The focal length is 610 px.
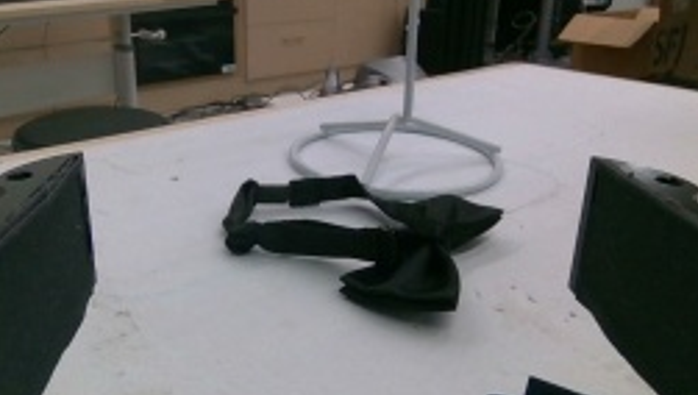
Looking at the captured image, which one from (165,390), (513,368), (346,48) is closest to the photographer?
(165,390)

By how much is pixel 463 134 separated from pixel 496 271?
0.602ft

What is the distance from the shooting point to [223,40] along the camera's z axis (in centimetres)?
287.3

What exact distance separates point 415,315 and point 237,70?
283.1cm

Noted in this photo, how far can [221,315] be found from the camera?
0.231 metres

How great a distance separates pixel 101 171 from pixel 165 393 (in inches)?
8.36

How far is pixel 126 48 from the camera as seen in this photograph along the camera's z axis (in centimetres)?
190.5

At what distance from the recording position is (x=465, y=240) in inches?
11.44

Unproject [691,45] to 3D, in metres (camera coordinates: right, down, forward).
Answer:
(1.192, -0.538, 2.249)

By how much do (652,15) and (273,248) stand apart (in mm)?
2293

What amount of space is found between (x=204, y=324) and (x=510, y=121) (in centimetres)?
34.9

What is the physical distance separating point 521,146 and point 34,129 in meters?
1.024

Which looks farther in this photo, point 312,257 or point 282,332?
point 312,257

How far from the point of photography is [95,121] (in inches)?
47.32

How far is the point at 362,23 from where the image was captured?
10.748 ft

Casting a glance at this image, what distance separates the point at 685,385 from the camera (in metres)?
0.083

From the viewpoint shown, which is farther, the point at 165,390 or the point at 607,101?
the point at 607,101

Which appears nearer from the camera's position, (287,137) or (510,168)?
(510,168)

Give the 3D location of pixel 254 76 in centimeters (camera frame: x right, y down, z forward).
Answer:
(-47.7, -60.5, 296.0)

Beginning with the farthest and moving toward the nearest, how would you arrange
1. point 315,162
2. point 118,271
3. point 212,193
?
1. point 315,162
2. point 212,193
3. point 118,271

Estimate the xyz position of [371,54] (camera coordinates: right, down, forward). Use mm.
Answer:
(116, -805, 3389)

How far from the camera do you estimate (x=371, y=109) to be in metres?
0.515

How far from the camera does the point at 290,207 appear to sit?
0.326 m
